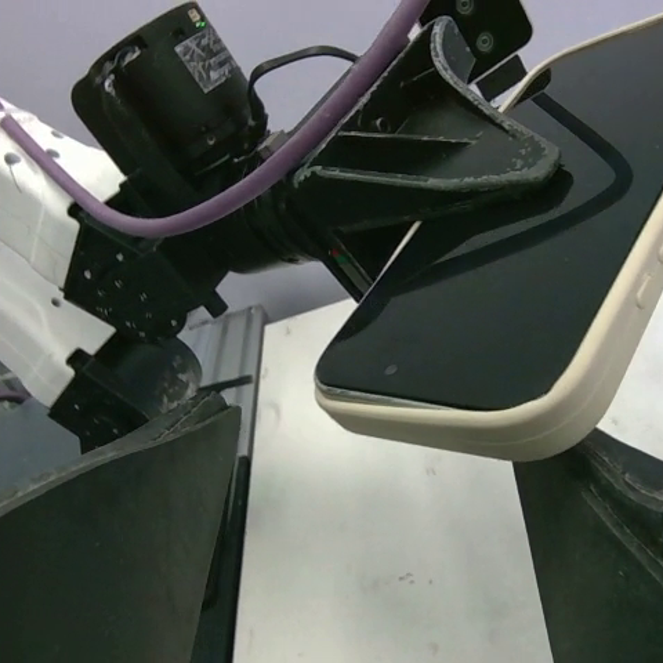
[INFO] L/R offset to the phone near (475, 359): right 0.8 in
